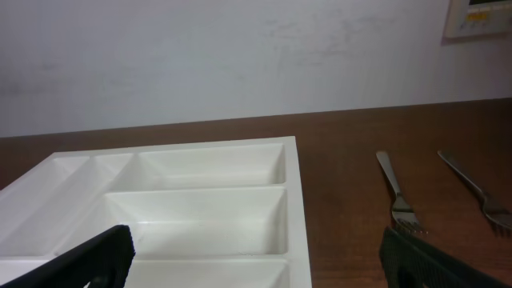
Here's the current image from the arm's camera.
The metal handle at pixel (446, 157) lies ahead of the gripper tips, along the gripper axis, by 11.2 inches.
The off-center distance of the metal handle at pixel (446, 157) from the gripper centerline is 11.7 inches right.
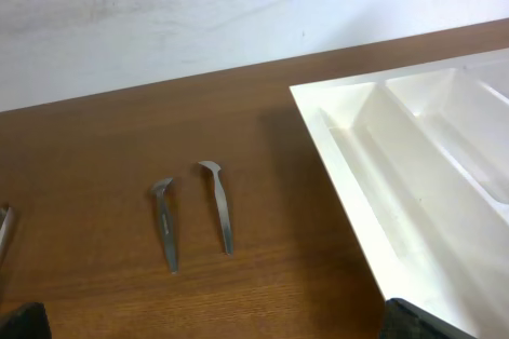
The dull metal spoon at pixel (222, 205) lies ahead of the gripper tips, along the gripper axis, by 8.9 inches.
